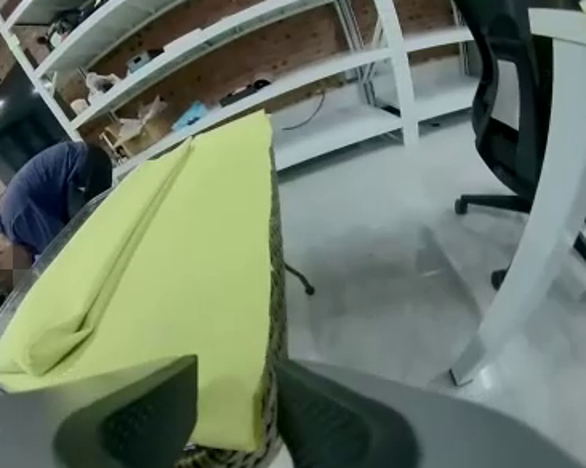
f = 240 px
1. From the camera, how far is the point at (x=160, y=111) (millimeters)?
1370 millimeters
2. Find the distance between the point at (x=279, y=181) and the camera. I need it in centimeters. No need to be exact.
165 centimeters
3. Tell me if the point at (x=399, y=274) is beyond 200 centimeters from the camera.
no
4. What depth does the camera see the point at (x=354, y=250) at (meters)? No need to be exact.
1.04 meters
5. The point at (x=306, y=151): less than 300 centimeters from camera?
yes
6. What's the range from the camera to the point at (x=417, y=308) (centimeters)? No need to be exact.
78 centimeters
